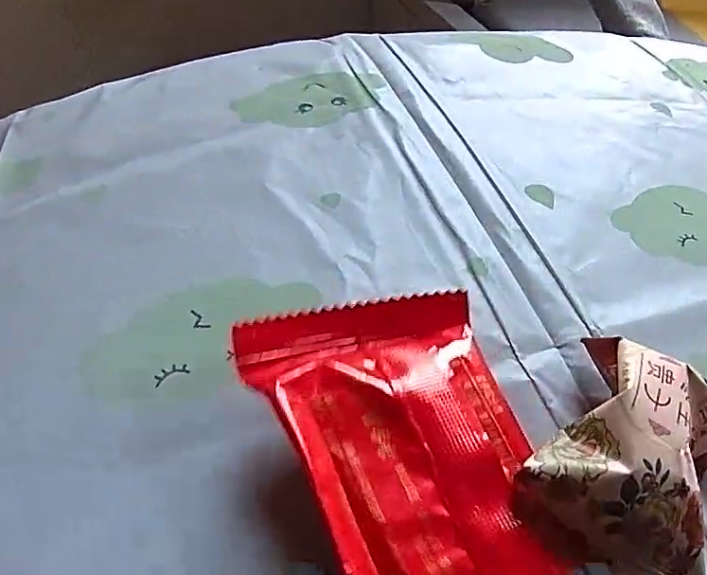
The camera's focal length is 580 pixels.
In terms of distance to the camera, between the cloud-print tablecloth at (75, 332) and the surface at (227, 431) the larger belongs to the cloud-print tablecloth at (75, 332).
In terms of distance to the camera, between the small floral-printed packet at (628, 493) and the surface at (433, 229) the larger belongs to the surface at (433, 229).
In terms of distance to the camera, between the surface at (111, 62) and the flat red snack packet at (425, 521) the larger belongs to the surface at (111, 62).
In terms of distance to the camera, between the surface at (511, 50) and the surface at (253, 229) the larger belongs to the surface at (511, 50).
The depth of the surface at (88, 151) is 0.24 meters.
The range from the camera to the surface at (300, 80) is 0.26 meters.
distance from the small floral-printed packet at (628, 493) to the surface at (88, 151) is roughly 0.24 meters
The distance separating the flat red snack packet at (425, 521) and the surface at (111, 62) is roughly 1.20 meters.
